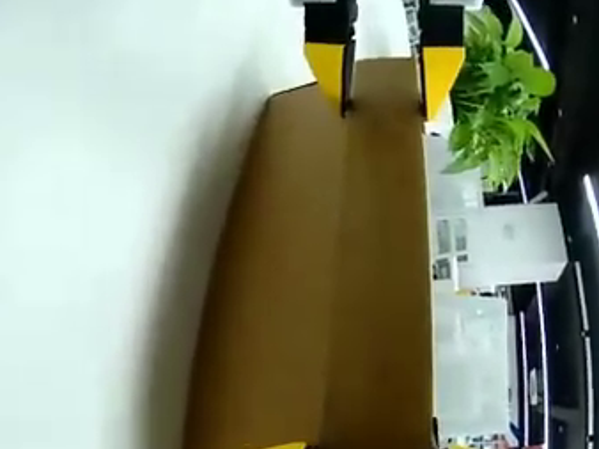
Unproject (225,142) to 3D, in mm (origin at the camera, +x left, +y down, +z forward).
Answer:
(45, -50, 222)

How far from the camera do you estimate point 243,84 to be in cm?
24.5

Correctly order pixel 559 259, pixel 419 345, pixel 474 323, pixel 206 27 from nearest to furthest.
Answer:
1. pixel 419 345
2. pixel 206 27
3. pixel 474 323
4. pixel 559 259

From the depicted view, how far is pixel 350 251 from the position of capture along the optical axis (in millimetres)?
146

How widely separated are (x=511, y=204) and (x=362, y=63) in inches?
236.02

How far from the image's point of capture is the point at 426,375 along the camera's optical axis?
110 millimetres

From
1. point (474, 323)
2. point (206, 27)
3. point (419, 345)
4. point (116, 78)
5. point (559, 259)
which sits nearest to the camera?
point (419, 345)

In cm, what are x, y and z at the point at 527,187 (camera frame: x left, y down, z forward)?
(-337.7, -67.4, 488.1)

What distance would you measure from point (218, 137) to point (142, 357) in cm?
13.0

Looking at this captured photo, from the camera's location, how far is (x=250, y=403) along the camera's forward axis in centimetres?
13.4

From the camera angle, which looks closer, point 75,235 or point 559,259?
point 75,235

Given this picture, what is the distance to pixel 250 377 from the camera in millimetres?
140

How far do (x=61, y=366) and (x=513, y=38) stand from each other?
80.0 centimetres

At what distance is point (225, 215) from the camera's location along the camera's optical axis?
21.4 centimetres

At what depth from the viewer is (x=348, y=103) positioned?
0.208 meters

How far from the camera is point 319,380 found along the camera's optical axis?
0.126m

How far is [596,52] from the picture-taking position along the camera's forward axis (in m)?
2.679

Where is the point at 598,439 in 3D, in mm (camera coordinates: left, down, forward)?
(-3395, 2401, 2734)

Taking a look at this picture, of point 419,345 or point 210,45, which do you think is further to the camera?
point 210,45

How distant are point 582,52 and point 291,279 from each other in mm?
4636

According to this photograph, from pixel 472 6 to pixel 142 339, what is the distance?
0.213 metres

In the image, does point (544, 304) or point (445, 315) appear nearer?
point (445, 315)

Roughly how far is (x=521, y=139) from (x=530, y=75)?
13.2cm
